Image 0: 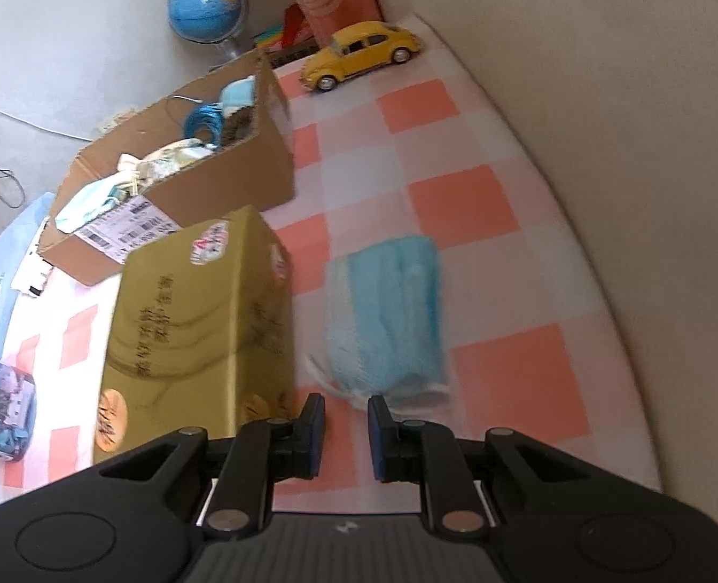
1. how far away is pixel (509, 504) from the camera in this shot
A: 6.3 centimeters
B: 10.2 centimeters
A
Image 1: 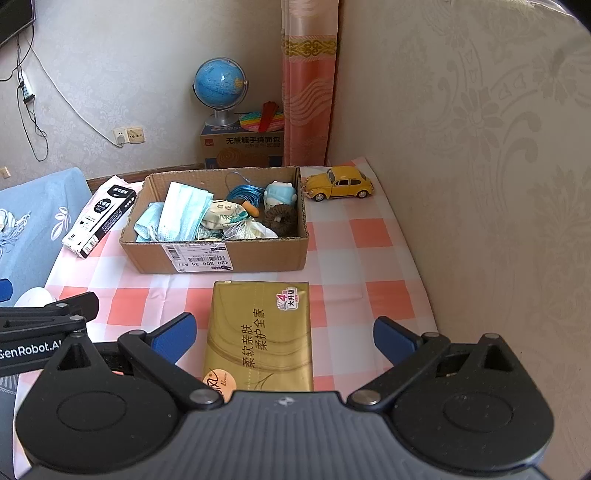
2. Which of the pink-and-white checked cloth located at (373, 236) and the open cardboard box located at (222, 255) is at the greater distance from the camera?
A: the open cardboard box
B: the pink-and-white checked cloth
B
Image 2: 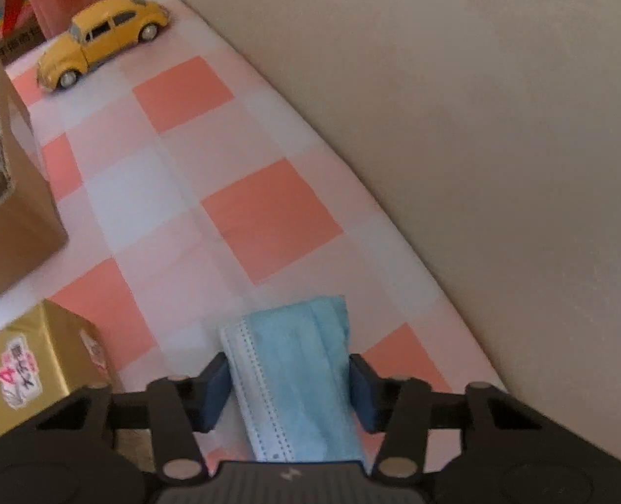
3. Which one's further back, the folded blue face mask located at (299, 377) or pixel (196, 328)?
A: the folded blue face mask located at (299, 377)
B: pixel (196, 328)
B
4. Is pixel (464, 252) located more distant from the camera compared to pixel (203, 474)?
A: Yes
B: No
A
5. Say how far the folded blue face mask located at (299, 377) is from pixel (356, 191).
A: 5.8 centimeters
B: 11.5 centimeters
B
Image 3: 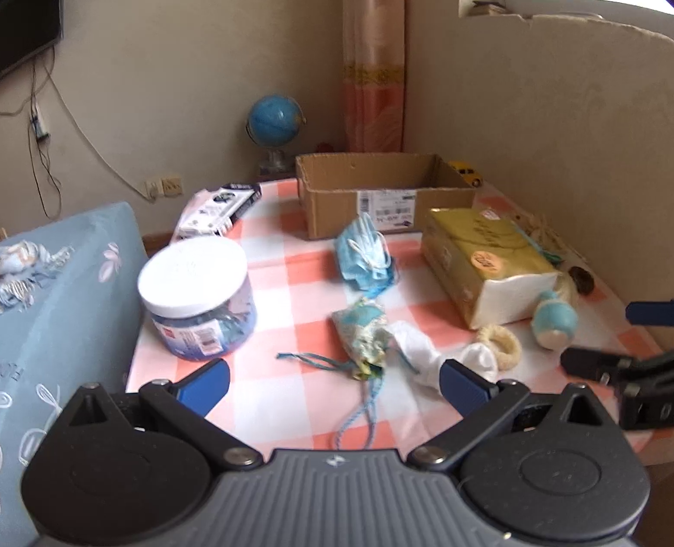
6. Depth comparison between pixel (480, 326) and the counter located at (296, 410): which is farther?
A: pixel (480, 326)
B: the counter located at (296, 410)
A
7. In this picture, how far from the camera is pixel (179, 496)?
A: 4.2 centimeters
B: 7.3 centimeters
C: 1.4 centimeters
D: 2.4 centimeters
A
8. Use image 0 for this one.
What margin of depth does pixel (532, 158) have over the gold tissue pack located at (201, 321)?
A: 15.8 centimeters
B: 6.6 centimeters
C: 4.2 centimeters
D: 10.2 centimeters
B
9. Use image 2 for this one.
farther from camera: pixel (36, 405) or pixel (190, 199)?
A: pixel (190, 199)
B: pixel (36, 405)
A
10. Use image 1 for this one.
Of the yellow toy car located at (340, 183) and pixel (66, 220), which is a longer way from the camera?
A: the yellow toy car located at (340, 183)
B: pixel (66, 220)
B
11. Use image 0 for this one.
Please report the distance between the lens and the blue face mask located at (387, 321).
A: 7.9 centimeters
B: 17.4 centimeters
B
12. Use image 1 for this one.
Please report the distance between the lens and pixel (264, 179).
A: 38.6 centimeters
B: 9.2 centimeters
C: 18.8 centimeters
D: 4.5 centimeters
A
